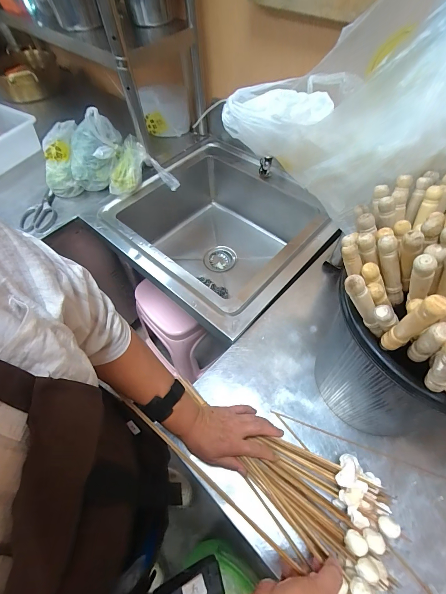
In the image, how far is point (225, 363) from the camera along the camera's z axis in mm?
560

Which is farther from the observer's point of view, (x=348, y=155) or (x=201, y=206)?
(x=201, y=206)

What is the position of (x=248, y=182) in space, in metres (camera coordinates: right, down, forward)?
(0.087, -0.386, 0.937)

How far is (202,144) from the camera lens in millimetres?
1018

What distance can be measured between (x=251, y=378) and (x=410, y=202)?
387 mm

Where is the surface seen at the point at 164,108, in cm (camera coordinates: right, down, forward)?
(-19.9, -64.2, 94.7)

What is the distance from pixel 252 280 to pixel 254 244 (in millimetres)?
345

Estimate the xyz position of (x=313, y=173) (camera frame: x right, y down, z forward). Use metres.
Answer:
(0.118, -0.162, 0.364)

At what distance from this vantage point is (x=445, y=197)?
303 mm

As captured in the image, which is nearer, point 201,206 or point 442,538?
point 442,538

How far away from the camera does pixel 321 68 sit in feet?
1.19

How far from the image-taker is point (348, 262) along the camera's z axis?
0.28 m

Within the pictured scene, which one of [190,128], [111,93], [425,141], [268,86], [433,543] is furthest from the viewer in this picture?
[111,93]

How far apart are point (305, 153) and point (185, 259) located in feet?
2.25

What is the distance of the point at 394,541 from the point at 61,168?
3.682 feet

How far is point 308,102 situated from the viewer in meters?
0.32

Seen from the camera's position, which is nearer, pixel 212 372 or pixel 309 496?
pixel 309 496

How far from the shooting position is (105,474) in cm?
29.8

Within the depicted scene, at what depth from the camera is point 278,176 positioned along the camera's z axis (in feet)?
3.01

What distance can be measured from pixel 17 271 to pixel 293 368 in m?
0.48

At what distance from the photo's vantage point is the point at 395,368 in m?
0.27

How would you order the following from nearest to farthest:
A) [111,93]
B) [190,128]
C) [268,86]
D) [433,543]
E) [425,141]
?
[425,141]
[268,86]
[433,543]
[190,128]
[111,93]

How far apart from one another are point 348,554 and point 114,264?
39.65 inches
